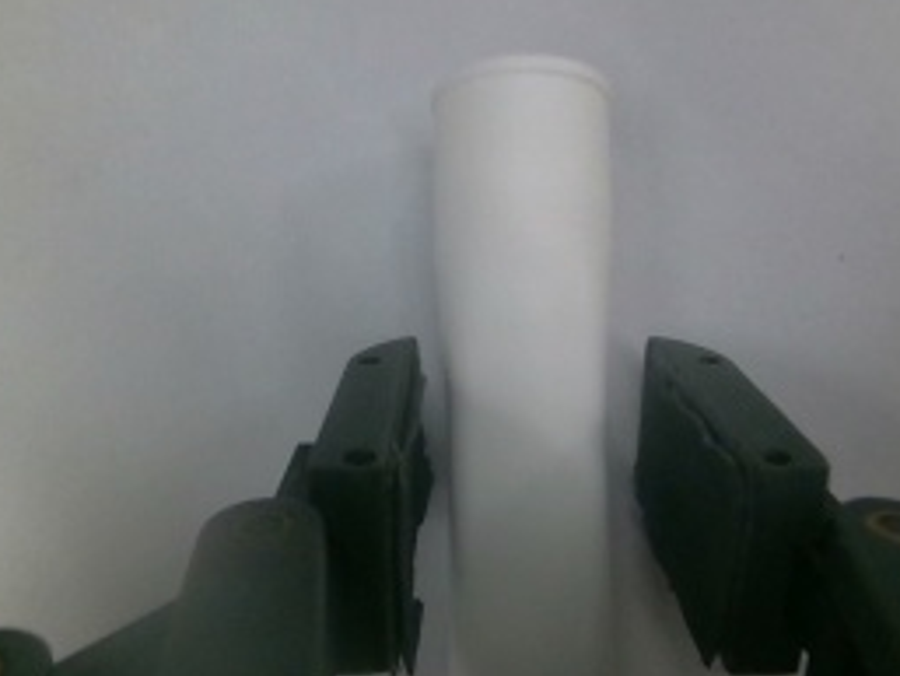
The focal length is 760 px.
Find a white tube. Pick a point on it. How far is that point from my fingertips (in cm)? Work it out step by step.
Where the fingertips would meet: at (524, 397), depth ~ 11.2 cm
White tube: at (520, 110), depth ~ 9.5 cm
Forward = object depth - fingertip depth = 9.5 - 11.2 = -1.7 cm
Right of the fingertips ~ -0.2 cm
Down from the fingertips ~ -3.7 cm
Distance = sqrt(forward**2 + right**2 + down**2) = sqrt((-1.7)**2 + (-0.2)**2 + (-3.7)**2) = 4.1 cm
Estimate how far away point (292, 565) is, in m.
0.061
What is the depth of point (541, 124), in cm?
9.5
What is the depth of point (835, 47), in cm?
11.8
